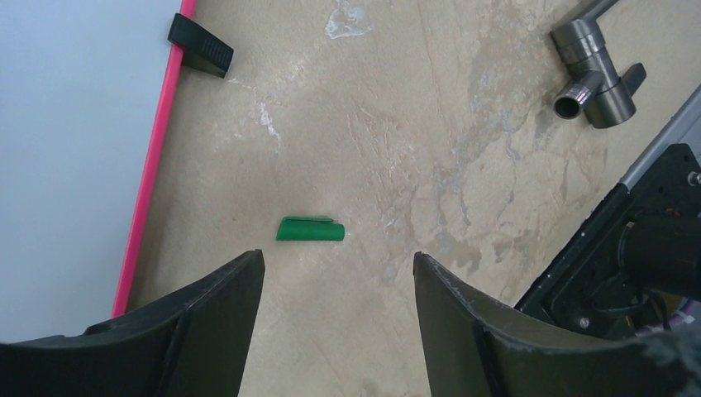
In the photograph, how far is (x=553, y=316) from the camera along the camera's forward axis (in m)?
0.29

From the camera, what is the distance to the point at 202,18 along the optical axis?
0.20 metres

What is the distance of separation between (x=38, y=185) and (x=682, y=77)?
475mm

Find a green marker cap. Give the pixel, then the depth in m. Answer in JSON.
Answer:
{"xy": [311, 231], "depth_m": 0.220}

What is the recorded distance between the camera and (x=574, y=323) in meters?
0.29

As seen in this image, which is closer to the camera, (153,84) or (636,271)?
(153,84)

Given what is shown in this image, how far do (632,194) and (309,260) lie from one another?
287 millimetres

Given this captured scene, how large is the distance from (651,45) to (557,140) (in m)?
0.13

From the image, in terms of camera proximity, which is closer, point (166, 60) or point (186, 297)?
point (186, 297)

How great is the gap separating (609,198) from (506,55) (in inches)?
6.29

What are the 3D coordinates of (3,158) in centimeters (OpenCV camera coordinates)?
(-13.1, -1.6, 13.1)

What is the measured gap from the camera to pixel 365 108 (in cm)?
23.2

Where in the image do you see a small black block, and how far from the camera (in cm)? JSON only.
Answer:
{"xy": [200, 45], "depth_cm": 17.0}

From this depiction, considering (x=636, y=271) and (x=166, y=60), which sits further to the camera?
(x=636, y=271)

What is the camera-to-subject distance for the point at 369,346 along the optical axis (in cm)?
25.2

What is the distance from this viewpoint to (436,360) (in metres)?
0.11

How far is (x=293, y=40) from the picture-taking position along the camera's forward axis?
0.21m

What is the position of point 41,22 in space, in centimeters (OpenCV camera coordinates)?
(-11.7, -6.7, 13.1)

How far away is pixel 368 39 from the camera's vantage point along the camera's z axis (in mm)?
227
